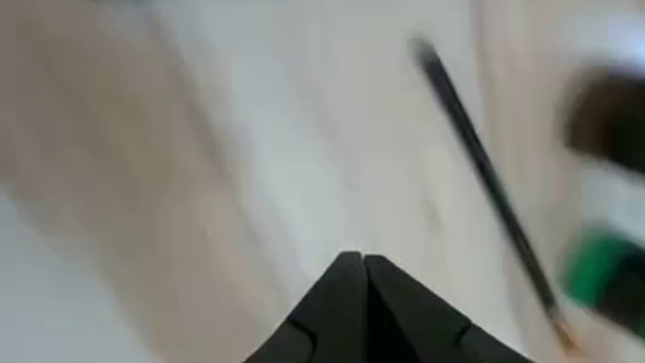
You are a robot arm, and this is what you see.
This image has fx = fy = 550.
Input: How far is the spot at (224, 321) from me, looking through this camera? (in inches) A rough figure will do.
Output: 5 in
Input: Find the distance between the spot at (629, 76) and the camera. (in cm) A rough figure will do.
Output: 18 cm
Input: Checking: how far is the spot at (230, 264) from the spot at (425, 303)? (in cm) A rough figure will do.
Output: 6 cm
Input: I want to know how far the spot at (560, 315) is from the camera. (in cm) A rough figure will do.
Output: 22 cm
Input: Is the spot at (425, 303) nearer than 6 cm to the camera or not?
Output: no
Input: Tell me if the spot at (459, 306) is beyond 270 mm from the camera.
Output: no
